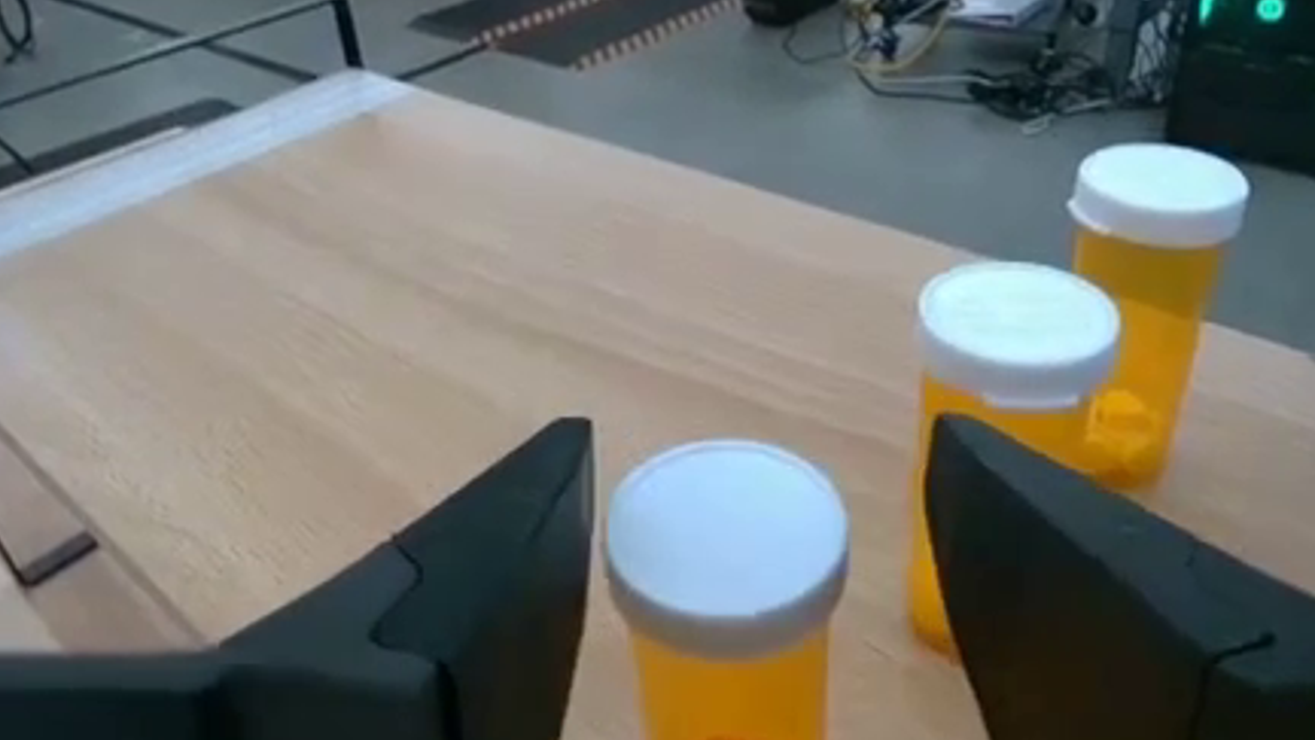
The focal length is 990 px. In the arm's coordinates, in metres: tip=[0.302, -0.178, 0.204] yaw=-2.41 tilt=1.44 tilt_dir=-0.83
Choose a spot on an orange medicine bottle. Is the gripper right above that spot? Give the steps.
Orange medicine bottle: at (1012, 318)
Going straight down, the gripper lands at: (765, 461)
Gap right in the picture ≈ 0.037 m
Gap up in the picture ≈ 0.030 m
Picture right, in the arm's axes = (cos(yaw), sin(yaw)) = (cos(-2.41), sin(-2.41)) = (-0.744, -0.668)
Picture up, in the arm's axes = (-sin(yaw), cos(yaw)) = (0.668, -0.744)
Move = gap right × picture right + gap up × picture up = 0.037 × (-0.744, -0.668) + 0.030 × (0.668, -0.744) = (-0.007, -0.047) m
Goal = tip + move = (0.302, -0.178) + (-0.007, -0.047) = (0.295, -0.225) m
Distance to move = √((-0.007)² + (-0.047)²) = 0.048 m
Lined up (within 0.02 m)? 0.048 ≥ 0.02, so no
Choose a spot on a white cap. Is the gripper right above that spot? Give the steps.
White cap: at (1161, 196)
Going straight down, the gripper lands at: (765, 461)
Gap right in the picture ≈ 0.071 m
Gap up in the picture ≈ 0.063 m
Picture right, in the arm's axes = (cos(yaw), sin(yaw)) = (cos(-2.41), sin(-2.41)) = (-0.744, -0.668)
Picture up, in the arm's axes = (-sin(yaw), cos(yaw)) = (0.668, -0.744)
Move = gap right × picture right + gap up × picture up = 0.071 × (-0.744, -0.668) + 0.063 × (0.668, -0.744) = (-0.011, -0.094) m
Goal = tip + move = (0.302, -0.178) + (-0.011, -0.094) = (0.291, -0.272) m
Distance to move = √((-0.011)² + (-0.094)²) = 0.095 m
Lined up (within 0.02 m)? 0.095 ≥ 0.02, so no
